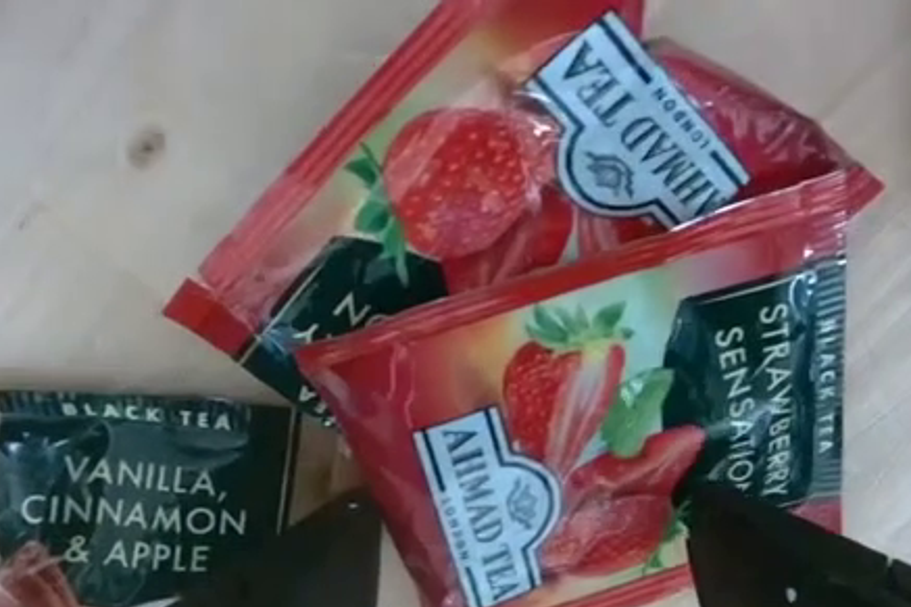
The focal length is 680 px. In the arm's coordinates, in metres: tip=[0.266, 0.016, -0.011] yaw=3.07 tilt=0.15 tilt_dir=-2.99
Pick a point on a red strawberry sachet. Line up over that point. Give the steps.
Red strawberry sachet: pixel (595, 451)
Spot straight below the gripper: (526, 499)
Gap right in the image ~ 0.007 m
Gap up in the image ~ 0.014 m
Image right, in the arm's axes = (cos(yaw), sin(yaw)) = (cos(3.07), sin(3.07)) = (-0.997, 0.072)
Image up, in the arm's axes = (-sin(yaw), cos(yaw)) = (-0.072, -0.997)
Move = gap right * image right + gap up * image up = 0.007 * (-0.997, 0.072) + 0.014 * (-0.072, -0.997) = (-0.008, -0.013) m
New position = tip + move = (0.266, 0.016) + (-0.008, -0.013) = (0.258, 0.003) m
Distance to move = sqrt((-0.008)**2 + (-0.013)**2) = 0.015 m
Lined up before the move (within 0.02 m)? 0.015 < 0.02, so yes
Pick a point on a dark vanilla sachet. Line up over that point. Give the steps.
Dark vanilla sachet: pixel (105, 512)
Spot straight below the gripper: (526, 499)
Gap right in the image ~ -0.060 m
Gap up in the image ~ 0.007 m
Image right, in the arm's axes = (cos(yaw), sin(yaw)) = (cos(3.07), sin(3.07)) = (-0.997, 0.072)
Image up, in the arm's axes = (-sin(yaw), cos(yaw)) = (-0.072, -0.997)
Move = gap right * image right + gap up * image up = -0.060 * (-0.997, 0.072) + 0.007 * (-0.072, -0.997) = (0.059, -0.011) m
New position = tip + move = (0.266, 0.016) + (0.059, -0.011) = (0.325, 0.005) m
Distance to move = sqrt(0.059**2 + (-0.011)**2) = 0.060 m
Lined up before the move (within 0.02 m)? 0.060 >= 0.02, so no
